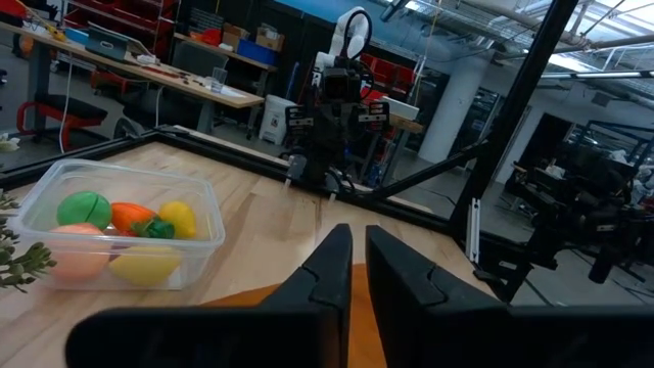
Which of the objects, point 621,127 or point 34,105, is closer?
point 34,105

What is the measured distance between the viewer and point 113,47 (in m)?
2.264

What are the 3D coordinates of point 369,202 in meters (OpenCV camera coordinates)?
(0.097, 0.038, 0.799)

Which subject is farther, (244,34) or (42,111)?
(244,34)

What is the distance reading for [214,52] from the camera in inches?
123.75

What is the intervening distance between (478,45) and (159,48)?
16.507 feet

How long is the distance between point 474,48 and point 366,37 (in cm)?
369.4

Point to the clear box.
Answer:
(209, 221)

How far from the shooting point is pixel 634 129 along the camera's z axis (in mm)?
4524

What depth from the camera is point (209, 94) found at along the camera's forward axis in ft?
7.508

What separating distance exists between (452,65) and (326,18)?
6.948 ft

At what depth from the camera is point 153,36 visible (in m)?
5.115

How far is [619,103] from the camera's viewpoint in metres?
4.675

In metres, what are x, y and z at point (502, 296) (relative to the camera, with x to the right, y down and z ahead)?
(0.321, 0.203, 0.608)

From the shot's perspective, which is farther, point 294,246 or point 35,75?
point 35,75

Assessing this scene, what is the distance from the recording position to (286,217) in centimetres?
60.8

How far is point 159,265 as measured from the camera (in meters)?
0.323

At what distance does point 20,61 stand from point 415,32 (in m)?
5.341
